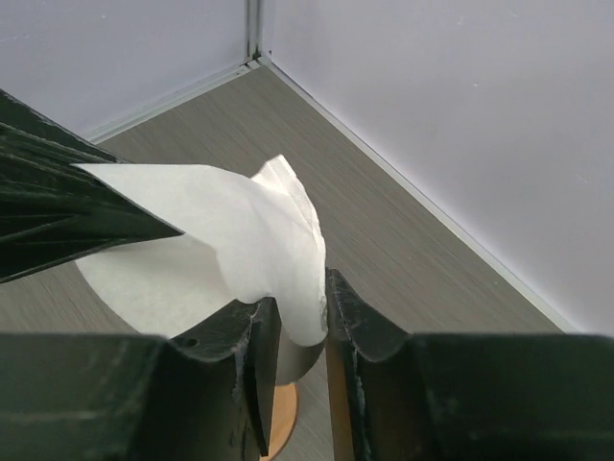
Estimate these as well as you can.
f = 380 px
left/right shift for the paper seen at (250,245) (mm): 19 to the left
